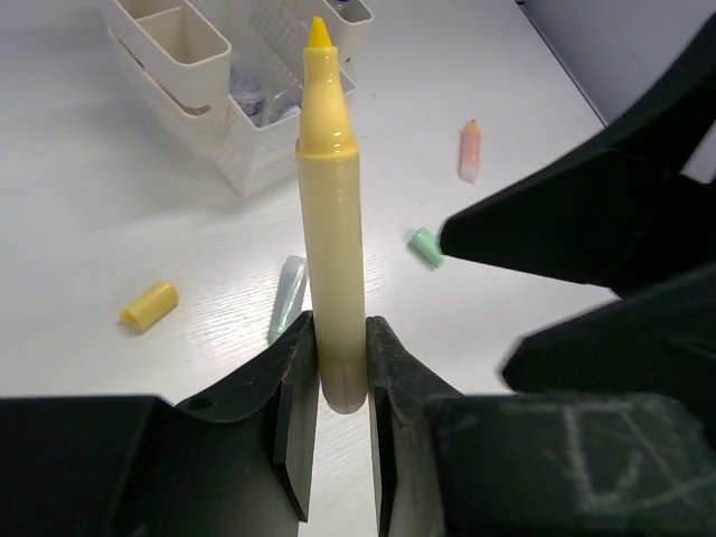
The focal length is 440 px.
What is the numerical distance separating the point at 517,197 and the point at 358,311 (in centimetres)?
7.4

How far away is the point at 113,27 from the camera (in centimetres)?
33.8

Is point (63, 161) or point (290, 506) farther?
point (63, 161)

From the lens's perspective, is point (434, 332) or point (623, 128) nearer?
point (623, 128)

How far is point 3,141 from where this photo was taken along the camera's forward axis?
375 mm

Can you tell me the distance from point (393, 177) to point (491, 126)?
20.6cm

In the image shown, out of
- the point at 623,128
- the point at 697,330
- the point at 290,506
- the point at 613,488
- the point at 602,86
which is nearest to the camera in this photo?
the point at 613,488

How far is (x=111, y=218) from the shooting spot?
1.245 feet

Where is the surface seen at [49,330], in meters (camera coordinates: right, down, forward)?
(-0.236, 0.042, 0.328)

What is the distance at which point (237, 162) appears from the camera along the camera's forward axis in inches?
15.54

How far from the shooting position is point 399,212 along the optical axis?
0.50 meters

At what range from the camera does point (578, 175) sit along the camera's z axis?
14.6 centimetres

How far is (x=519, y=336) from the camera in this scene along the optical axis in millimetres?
484

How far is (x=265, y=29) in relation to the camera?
1.490ft

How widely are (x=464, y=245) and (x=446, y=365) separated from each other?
301 mm

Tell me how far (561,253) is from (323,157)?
0.360 ft

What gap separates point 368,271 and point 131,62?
27.6 centimetres

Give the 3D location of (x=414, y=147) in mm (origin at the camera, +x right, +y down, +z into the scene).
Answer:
(67, -160, 549)

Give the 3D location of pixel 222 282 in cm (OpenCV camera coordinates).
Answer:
(-12.4, 0.7, 39.1)

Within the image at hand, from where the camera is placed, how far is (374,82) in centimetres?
57.4

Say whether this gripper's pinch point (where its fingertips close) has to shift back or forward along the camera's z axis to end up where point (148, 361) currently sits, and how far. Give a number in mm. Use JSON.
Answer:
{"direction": "forward", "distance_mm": 194}

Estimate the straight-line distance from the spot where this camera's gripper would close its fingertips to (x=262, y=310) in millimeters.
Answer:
258

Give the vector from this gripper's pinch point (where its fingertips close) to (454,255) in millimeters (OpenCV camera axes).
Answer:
(40, -23, 9)

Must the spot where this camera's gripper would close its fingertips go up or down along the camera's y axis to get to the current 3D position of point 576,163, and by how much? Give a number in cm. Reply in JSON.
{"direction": "up", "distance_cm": 5.3}

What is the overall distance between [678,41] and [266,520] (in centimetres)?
88.3

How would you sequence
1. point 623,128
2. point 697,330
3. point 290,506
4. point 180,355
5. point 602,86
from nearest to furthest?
point 290,506, point 697,330, point 623,128, point 180,355, point 602,86

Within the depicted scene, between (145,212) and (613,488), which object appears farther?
(145,212)
